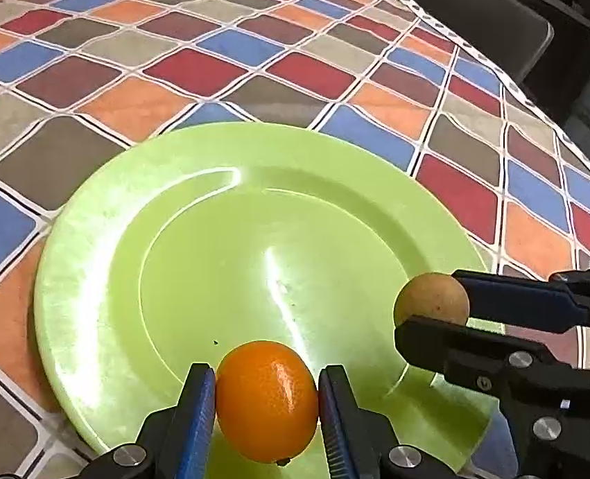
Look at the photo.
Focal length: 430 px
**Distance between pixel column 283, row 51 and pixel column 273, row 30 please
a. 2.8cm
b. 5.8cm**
b.

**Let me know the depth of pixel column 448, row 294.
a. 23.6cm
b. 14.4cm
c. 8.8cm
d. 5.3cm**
b.

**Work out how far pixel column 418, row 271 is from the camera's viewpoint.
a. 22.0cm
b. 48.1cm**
a.

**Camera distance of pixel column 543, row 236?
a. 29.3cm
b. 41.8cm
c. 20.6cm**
a.

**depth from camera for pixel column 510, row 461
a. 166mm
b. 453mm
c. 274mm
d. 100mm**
a.

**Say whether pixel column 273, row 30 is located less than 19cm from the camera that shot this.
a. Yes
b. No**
b.

